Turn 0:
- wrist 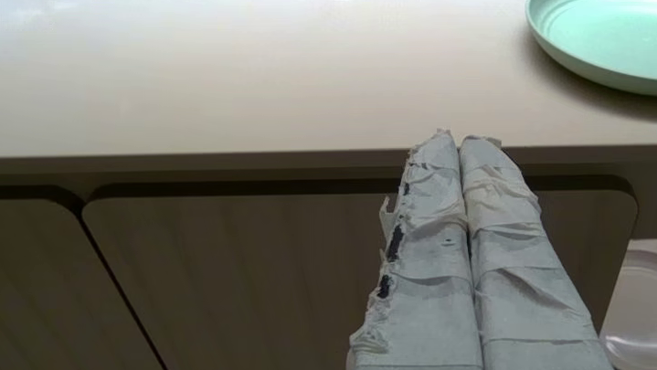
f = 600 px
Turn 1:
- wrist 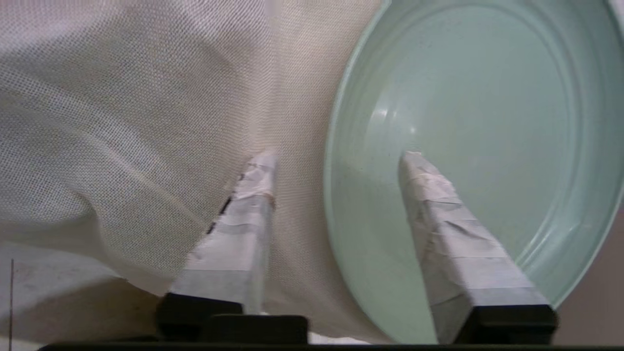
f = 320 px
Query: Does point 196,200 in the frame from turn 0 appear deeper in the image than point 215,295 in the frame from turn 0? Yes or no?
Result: No
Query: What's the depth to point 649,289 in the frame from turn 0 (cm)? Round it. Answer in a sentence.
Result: The camera sees point 649,289 in the frame from turn 0 at a depth of 74 cm.
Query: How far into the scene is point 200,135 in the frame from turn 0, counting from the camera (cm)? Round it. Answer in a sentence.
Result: The depth of point 200,135 in the frame from turn 0 is 42 cm.
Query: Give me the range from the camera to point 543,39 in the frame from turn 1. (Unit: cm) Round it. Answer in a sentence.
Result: From the look of it, point 543,39 in the frame from turn 1 is 18 cm from the camera.
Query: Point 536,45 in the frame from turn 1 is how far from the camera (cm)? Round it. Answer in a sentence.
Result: The z-distance from the camera to point 536,45 in the frame from turn 1 is 18 cm.
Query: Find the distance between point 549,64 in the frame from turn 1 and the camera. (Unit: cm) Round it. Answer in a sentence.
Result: The camera sees point 549,64 in the frame from turn 1 at a depth of 18 cm.
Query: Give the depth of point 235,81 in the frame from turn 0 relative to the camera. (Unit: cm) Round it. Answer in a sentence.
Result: The camera is separated from point 235,81 in the frame from turn 0 by 47 cm.
